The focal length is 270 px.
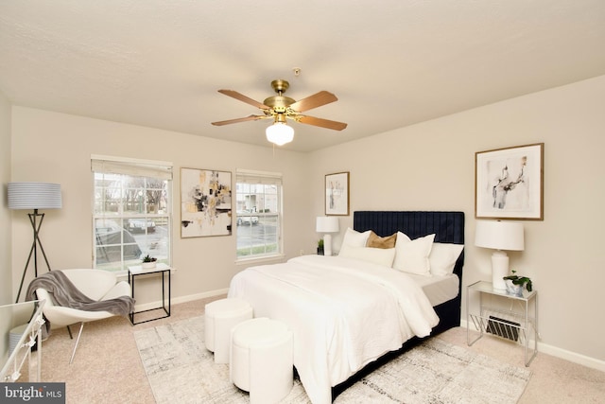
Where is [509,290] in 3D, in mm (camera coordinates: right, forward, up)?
(2073, 2689, -888)

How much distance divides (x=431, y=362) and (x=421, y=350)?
22 cm

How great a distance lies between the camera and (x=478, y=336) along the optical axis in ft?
9.95

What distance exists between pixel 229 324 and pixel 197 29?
7.82 feet

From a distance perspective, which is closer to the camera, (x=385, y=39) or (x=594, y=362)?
(x=385, y=39)

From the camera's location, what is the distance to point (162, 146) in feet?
13.1

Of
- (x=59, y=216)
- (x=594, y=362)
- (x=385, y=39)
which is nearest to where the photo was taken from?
(x=385, y=39)

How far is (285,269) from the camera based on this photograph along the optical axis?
322 cm

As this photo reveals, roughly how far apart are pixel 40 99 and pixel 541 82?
16.6 ft

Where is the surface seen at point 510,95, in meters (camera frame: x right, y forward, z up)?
(2.18, 2.82, 1.12)

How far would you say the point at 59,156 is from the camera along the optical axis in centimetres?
330

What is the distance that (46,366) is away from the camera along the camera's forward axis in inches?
95.2

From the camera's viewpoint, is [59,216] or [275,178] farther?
[275,178]

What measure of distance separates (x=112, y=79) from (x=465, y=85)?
10.8 feet

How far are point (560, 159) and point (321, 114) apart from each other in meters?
2.47

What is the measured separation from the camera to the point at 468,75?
2391 millimetres

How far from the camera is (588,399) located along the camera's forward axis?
2.05 m

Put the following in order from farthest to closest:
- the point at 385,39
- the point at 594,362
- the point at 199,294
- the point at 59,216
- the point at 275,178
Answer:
1. the point at 275,178
2. the point at 199,294
3. the point at 59,216
4. the point at 594,362
5. the point at 385,39

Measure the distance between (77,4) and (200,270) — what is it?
3.61 m

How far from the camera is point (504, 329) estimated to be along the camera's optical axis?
2908 mm

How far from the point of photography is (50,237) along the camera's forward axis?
324 centimetres

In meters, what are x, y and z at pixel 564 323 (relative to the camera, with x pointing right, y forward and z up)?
(2.54, 2.61, -1.17)

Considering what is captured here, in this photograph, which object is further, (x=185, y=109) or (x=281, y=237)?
(x=281, y=237)
